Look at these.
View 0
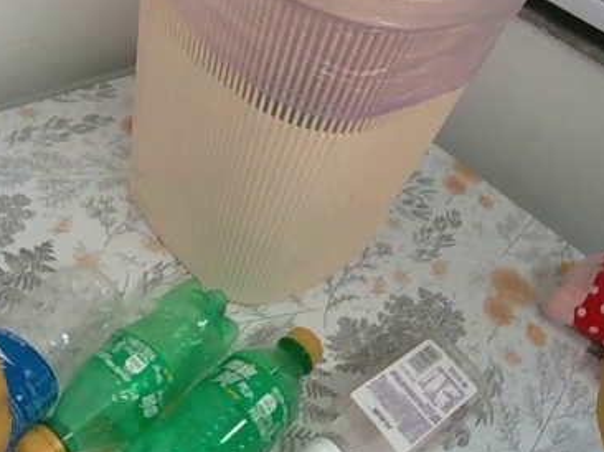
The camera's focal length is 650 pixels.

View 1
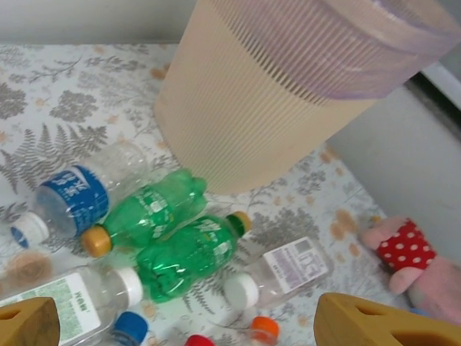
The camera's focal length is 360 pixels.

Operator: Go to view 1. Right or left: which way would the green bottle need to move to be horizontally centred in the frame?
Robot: right
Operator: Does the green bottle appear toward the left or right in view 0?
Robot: left
